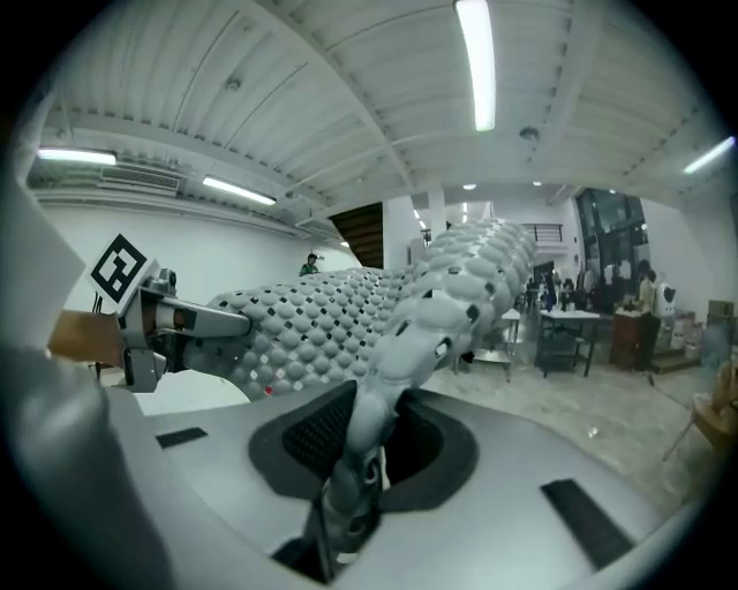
> Give the depth of pixel (364, 255) relative to the camera. (in feet) No need to be exact. Digits only.
14
> Give the depth of pixel (421, 248) relative to the camera. (in feet) No need to be exact. Digits only.
13
> Give the depth of pixel (313, 202) relative to the camera. (in feet) No need to be exact. Digits only.
9
